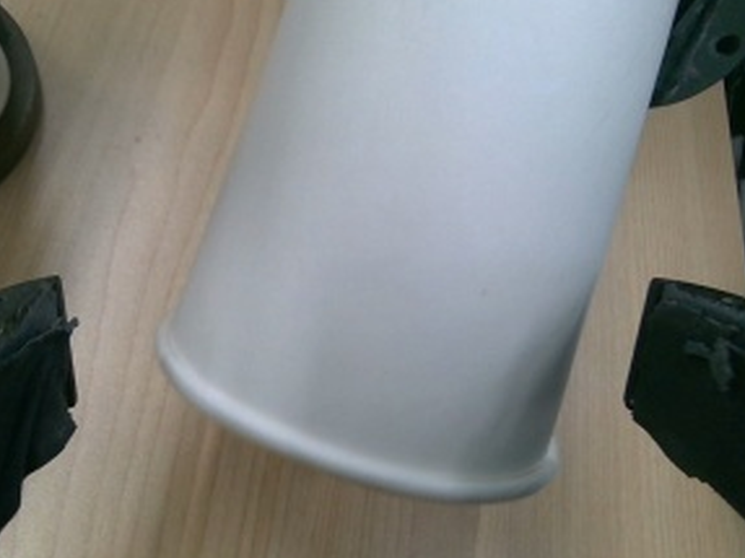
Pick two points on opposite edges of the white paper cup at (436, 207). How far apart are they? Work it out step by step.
True span ~ 6.0 cm
Edges: (236, 155), (603, 251)
Span in the image = sqrt((603 - 236)**2 + (251 - 155)**2) = 379 px
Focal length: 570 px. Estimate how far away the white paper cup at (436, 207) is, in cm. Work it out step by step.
Distance = focal length * true span / span in the image = 570 * 6.0 / 379 = 9.0 cm
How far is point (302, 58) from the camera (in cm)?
8.2
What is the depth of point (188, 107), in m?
0.219
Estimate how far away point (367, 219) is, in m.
0.083
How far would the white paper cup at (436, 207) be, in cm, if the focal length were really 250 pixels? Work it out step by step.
Distance = focal length * true span / span in the image = 250 * 6.0 / 379 = 4.0 cm
